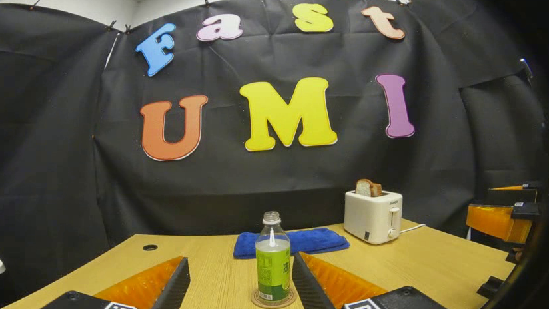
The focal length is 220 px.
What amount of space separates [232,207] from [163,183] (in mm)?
276

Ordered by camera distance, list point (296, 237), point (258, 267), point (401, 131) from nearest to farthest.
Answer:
point (258, 267) → point (296, 237) → point (401, 131)

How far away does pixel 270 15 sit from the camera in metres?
0.80

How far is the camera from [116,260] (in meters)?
0.39

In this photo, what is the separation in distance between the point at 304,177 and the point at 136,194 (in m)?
0.64

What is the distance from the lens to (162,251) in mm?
505

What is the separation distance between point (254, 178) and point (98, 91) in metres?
0.86

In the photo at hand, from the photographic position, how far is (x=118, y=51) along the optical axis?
2.540ft

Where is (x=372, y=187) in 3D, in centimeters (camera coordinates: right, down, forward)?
(31.1, 10.9, 61.0)

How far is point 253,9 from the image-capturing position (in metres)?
0.81

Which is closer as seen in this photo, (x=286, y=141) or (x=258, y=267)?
(x=258, y=267)

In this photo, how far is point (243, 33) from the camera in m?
0.79

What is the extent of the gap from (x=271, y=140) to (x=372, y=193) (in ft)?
1.27

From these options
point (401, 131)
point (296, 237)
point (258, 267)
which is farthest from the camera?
point (401, 131)

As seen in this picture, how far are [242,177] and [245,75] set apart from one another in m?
0.44

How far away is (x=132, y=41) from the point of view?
804mm

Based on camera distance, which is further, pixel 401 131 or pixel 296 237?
pixel 401 131

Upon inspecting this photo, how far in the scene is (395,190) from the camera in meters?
0.72

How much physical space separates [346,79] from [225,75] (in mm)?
474

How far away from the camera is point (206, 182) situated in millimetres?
699

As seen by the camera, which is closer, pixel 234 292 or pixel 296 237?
pixel 234 292

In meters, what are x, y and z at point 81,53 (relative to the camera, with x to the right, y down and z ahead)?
(-0.879, -0.604, 0.590)

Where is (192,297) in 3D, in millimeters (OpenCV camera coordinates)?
(-141, 300, 289)
